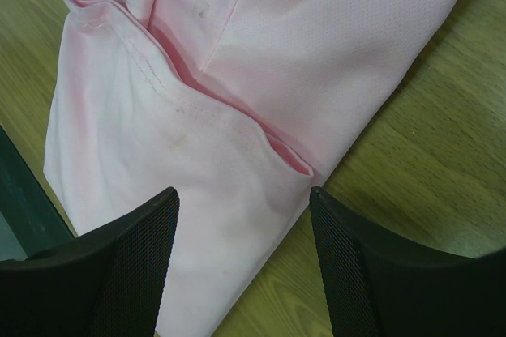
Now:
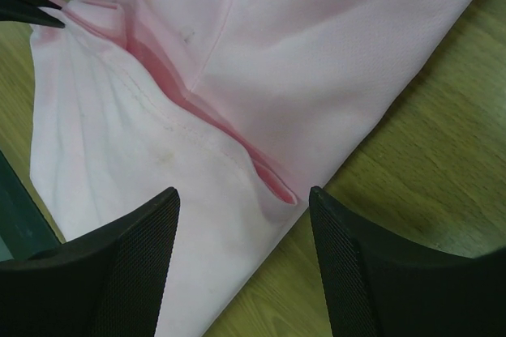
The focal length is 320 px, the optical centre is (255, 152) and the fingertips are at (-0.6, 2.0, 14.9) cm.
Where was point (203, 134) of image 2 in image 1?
[215, 113]
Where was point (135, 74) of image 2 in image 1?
[150, 58]
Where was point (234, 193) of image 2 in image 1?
[248, 170]
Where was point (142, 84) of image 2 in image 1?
[155, 68]
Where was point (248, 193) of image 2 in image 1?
[263, 169]
